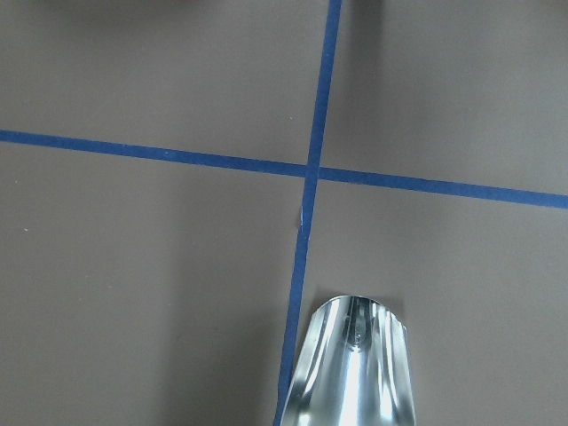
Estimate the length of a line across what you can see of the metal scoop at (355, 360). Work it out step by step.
Actual size ≈ 8.6 cm
Opposite edges: (297, 360), (408, 360)
Apparent size = 408 - 297 = 111 px
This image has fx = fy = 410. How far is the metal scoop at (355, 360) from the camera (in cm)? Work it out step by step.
Depth = focal length · actual size / apparent size = 410 · 8.6 / 111 = 31.8 cm
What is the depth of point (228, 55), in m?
0.34
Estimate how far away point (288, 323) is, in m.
0.34
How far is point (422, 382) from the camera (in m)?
0.33
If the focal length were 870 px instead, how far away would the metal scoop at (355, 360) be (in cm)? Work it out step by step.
Depth = focal length · actual size / apparent size = 870 · 8.6 / 111 = 67.4 cm
